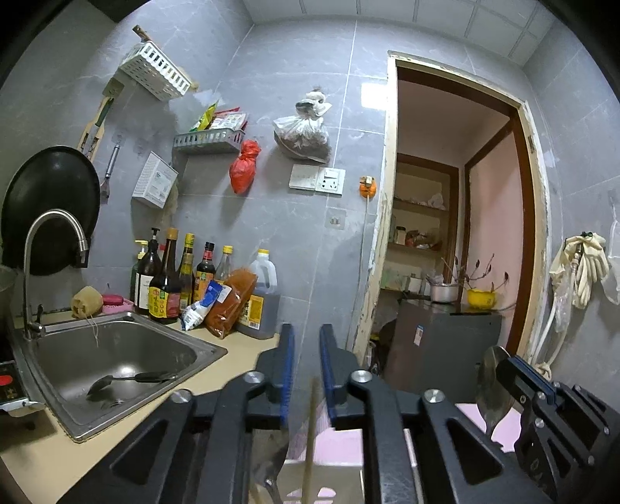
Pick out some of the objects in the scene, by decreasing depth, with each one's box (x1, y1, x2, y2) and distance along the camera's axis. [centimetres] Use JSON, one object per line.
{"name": "yellow pot", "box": [467, 289, 496, 309], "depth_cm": 110.4}
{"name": "red plastic bag", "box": [229, 140, 261, 194], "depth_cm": 68.4}
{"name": "white plastic basket", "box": [173, 128, 245, 154], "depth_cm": 66.3}
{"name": "clear plastic jug", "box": [236, 249, 280, 339], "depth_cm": 64.7}
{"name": "brown plastic food bag", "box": [205, 268, 257, 338], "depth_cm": 60.7}
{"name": "white plastic basket", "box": [132, 152, 178, 209], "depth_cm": 60.5}
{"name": "black ladle", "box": [87, 371, 177, 395], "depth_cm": 32.7}

